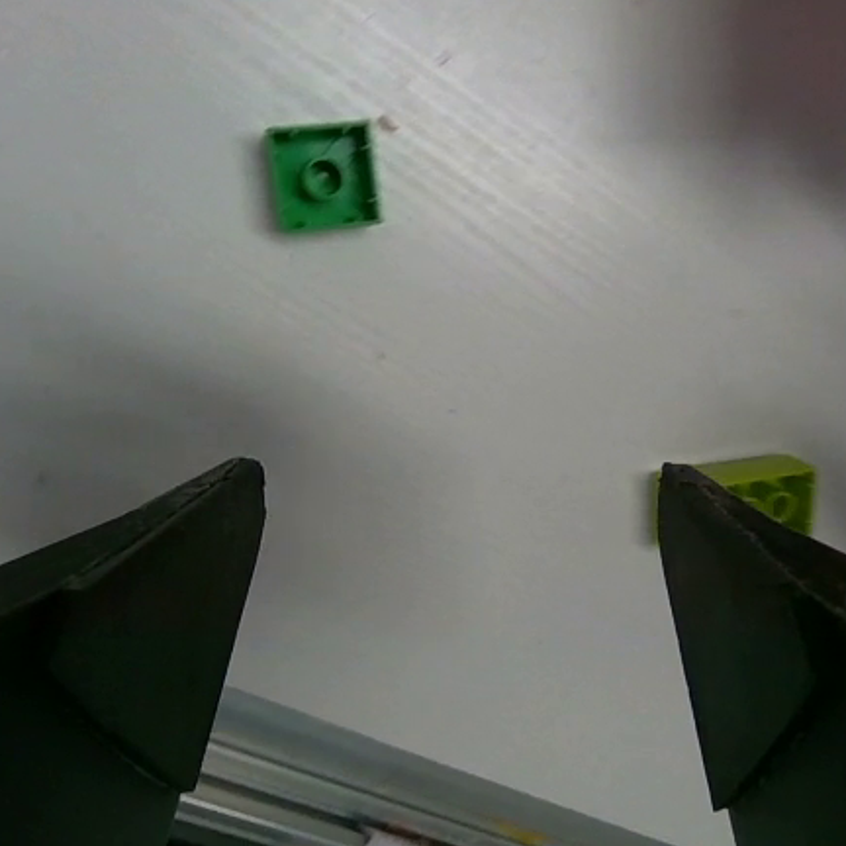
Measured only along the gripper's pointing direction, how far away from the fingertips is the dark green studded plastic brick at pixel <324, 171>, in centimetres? Along the gripper's pointing direction, the dark green studded plastic brick at pixel <324, 171> lies ahead of the fingertips by 13cm.
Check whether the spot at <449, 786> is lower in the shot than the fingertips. Yes.
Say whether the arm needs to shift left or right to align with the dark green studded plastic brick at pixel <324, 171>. In the photo, the dark green studded plastic brick at pixel <324, 171> is found to the left of the gripper.
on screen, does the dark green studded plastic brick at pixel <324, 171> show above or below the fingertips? The dark green studded plastic brick at pixel <324, 171> appears above the fingertips in the picture.
